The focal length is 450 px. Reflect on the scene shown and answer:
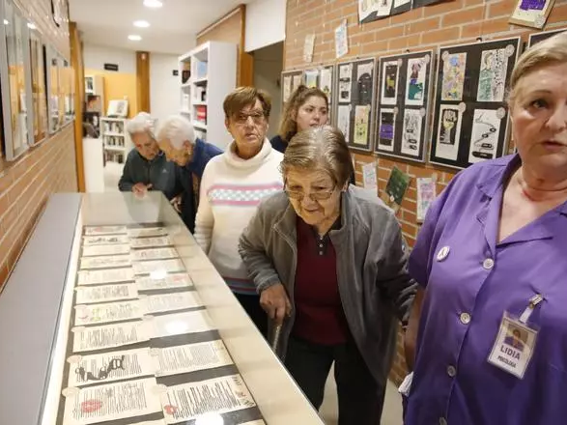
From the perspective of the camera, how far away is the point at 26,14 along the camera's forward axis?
82.1 inches

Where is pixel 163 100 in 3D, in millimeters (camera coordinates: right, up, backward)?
(-3015, 2808, -11211)

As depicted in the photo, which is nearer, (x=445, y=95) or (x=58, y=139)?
(x=445, y=95)

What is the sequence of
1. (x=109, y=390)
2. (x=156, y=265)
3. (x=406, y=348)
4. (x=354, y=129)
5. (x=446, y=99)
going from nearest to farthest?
(x=109, y=390) → (x=406, y=348) → (x=156, y=265) → (x=446, y=99) → (x=354, y=129)

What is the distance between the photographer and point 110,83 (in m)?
11.2

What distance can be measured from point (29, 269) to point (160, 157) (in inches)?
63.2

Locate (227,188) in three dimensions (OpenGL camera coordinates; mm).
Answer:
(-236, 99, -1874)

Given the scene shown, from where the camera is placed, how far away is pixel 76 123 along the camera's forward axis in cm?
762

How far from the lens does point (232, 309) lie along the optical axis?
1.30m

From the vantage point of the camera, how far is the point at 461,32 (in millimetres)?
2226

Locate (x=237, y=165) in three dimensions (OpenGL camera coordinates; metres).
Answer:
(-0.20, 0.20, -1.89)

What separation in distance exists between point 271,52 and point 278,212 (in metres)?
4.85

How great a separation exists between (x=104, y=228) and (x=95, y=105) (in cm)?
1001

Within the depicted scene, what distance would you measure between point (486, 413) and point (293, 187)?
2.49 feet

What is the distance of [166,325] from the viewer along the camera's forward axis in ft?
4.81

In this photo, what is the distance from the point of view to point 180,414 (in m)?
1.07

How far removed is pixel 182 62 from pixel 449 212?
7.68 meters

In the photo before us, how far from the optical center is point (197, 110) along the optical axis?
7025 mm

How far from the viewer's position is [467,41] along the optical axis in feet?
7.17

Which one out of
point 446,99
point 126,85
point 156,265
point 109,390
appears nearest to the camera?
point 109,390

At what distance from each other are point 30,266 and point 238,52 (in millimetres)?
5013

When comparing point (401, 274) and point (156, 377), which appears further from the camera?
point (401, 274)

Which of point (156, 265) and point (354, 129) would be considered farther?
point (354, 129)
